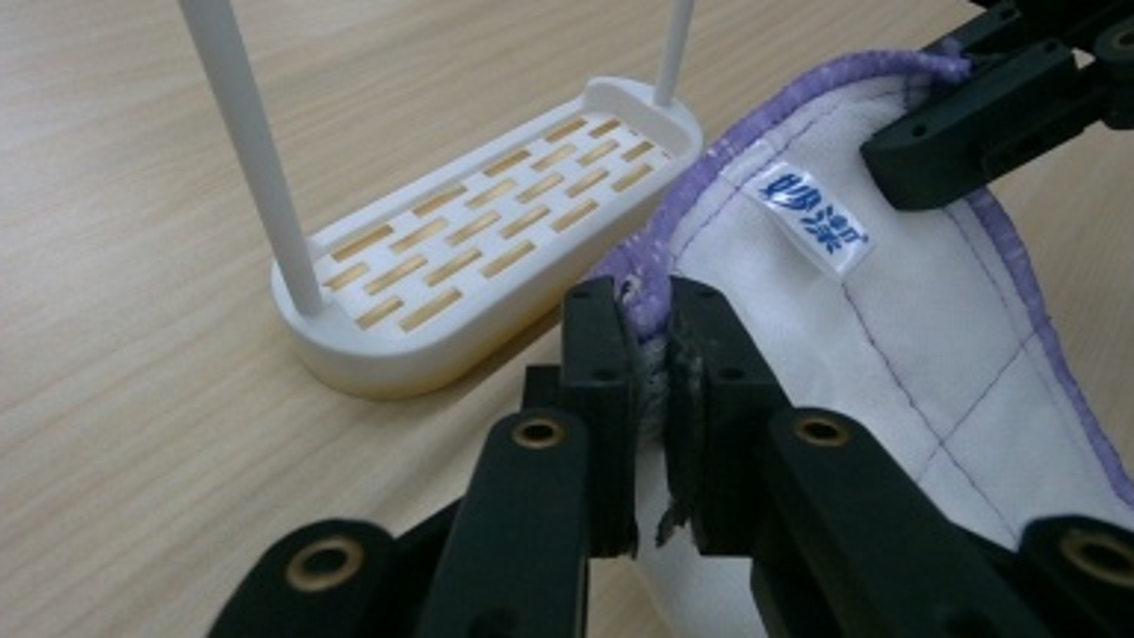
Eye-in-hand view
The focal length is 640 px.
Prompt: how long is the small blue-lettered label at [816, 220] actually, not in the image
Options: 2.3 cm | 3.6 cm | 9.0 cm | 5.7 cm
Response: 2.3 cm

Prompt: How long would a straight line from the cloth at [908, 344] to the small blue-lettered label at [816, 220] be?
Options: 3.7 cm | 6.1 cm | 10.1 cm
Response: 3.7 cm

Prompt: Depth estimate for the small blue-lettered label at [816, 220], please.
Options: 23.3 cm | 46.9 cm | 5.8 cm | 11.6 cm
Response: 11.6 cm

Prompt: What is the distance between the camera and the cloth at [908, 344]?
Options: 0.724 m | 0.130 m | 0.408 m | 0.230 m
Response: 0.130 m

